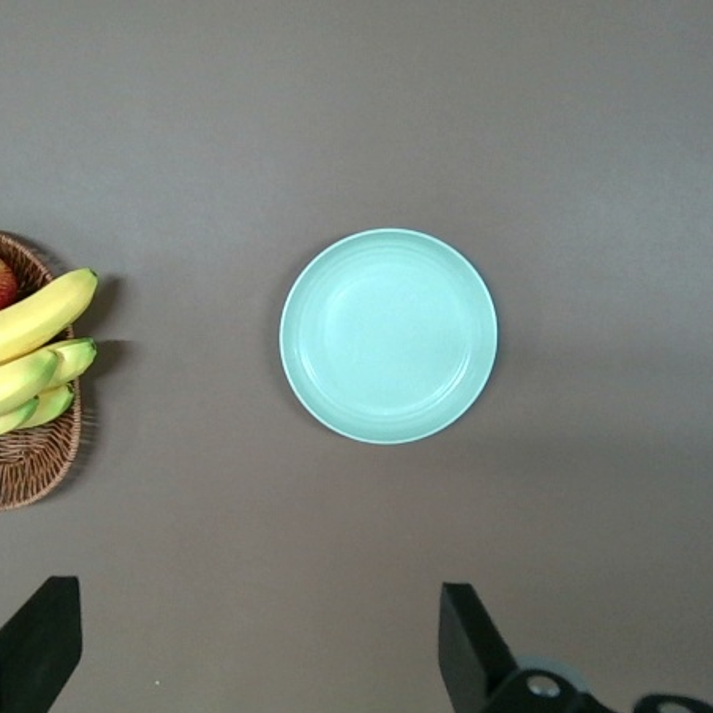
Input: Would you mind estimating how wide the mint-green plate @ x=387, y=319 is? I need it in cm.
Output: 19.8 centimetres.
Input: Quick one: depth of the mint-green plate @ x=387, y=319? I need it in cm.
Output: 57.8 centimetres.
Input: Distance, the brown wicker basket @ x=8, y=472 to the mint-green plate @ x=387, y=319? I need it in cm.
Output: 41.2 centimetres.
